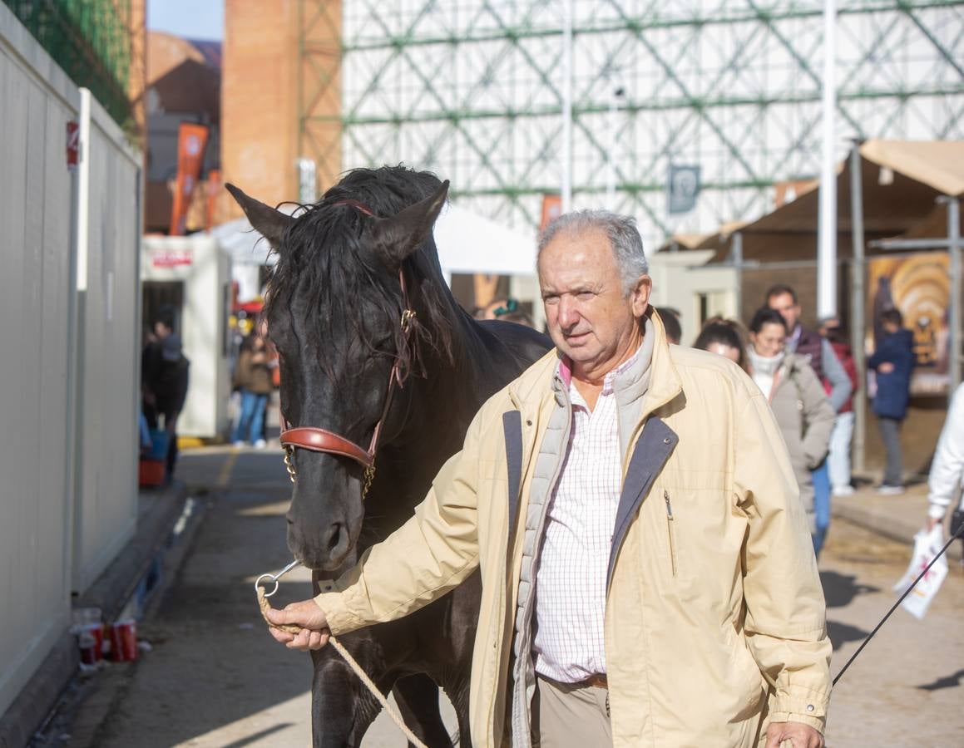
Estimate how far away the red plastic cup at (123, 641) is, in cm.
803.1
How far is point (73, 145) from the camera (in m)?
7.902
